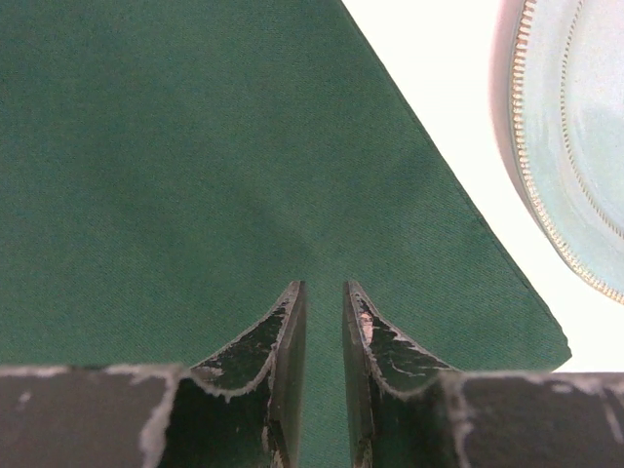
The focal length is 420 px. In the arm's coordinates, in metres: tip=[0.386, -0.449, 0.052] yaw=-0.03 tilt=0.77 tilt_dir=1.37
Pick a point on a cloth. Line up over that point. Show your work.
Cloth: pixel (177, 158)
Spot straight below the gripper: (314, 272)
Error right in the image ≈ -0.051 m
Error up in the image ≈ 0.046 m
Image right, in the arm's axes = (cos(yaw), sin(yaw)) = (cos(-0.03), sin(-0.03)) = (1.000, -0.030)
Image up, in the arm's axes = (-sin(yaw), cos(yaw)) = (0.030, 1.000)
Move = error right × image right + error up × image up = -0.051 × (1.000, -0.030) + 0.046 × (0.030, 1.000) = (-0.050, 0.048) m
Goal = tip + move = (0.386, -0.449) + (-0.050, 0.048) = (0.336, -0.401) m
Distance to move = √((-0.050)² + 0.048²) = 0.069 m
Lined up already (within 0.02 m)? 0.069 ≥ 0.02, so no
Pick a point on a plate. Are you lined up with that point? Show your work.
Plate: pixel (622, 77)
Spot straight below the gripper: (314, 272)
Error right in the image ≈ 0.134 m
Error up in the image ≈ 0.080 m
Image right, in the arm's axes = (cos(yaw), sin(yaw)) = (cos(-0.03), sin(-0.03)) = (1.000, -0.030)
Image up, in the arm's axes = (-sin(yaw), cos(yaw)) = (0.030, 1.000)
Move = error right × image right + error up × image up = 0.134 × (1.000, -0.030) + 0.080 × (0.030, 1.000) = (0.136, 0.076) m
Goal = tip + move = (0.386, -0.449) + (0.136, 0.076) = (0.522, -0.373) m
Distance to move = √(0.136² + 0.076²) = 0.156 m
Lined up (within 0.02 m)? 0.156 ≥ 0.02, so no
